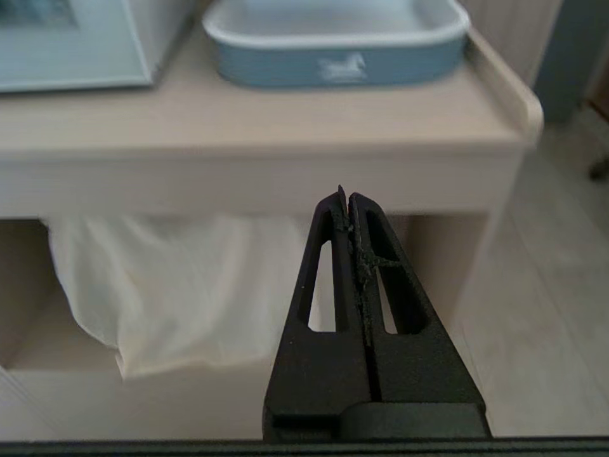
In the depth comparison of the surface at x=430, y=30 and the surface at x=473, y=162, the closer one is the surface at x=473, y=162.
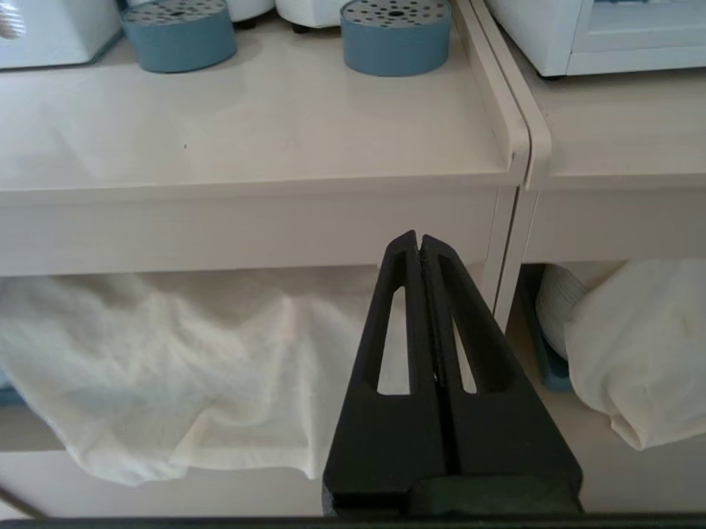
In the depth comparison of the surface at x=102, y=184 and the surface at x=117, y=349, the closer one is the surface at x=102, y=184.
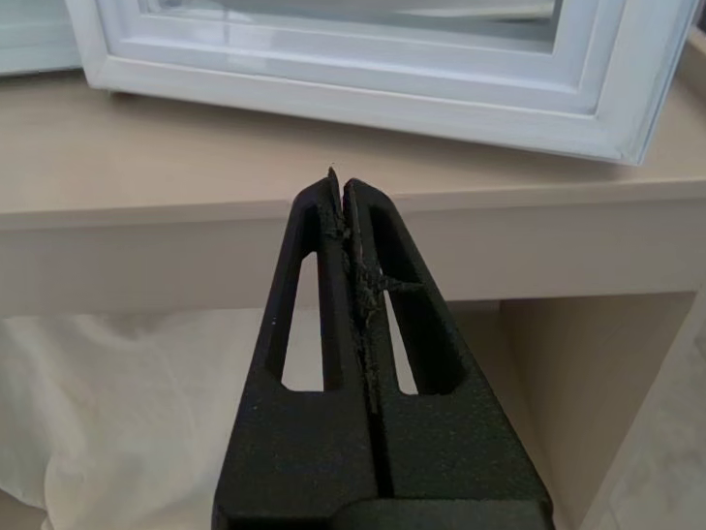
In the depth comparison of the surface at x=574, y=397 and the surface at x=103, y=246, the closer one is the surface at x=103, y=246.
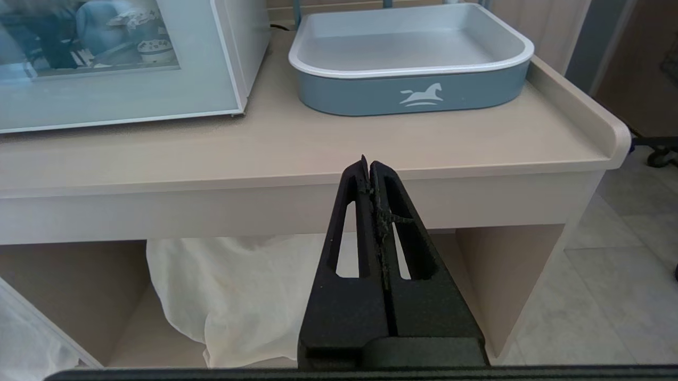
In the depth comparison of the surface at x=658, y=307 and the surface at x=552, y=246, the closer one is the surface at x=552, y=246.
